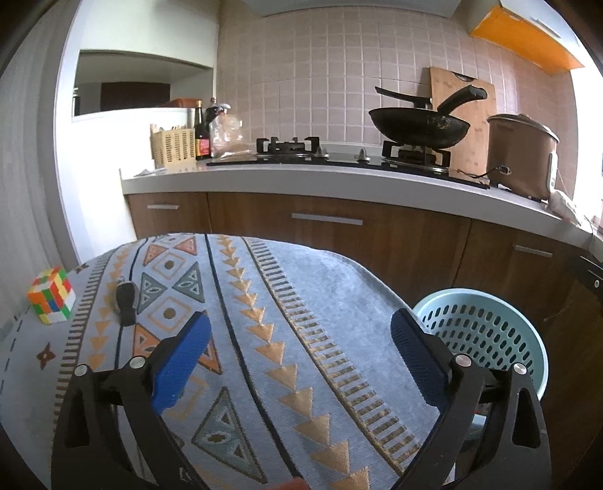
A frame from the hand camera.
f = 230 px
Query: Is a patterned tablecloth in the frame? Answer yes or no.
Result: Yes.
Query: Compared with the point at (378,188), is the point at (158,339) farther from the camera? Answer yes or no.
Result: No.
